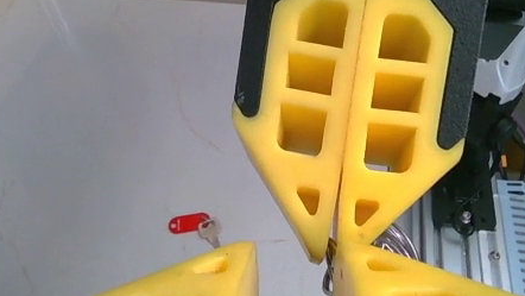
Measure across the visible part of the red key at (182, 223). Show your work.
Actual span ≈ 4.4 cm
Opposite edges: (168, 226), (205, 220)
Span in pixels = √((205 − 168)² + (226 − 220)²) = 37 px
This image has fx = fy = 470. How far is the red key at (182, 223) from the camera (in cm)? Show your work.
Distance = focal length × actual span ÷ span in pixels = 470 × 4.4 ÷ 37 = 55.9 cm
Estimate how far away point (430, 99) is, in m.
0.099
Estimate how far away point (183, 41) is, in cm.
78.1
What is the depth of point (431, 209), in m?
0.558
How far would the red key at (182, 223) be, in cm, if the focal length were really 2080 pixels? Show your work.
Distance = focal length × actual span ÷ span in pixels = 2080 × 4.4 ÷ 37 = 247.4 cm
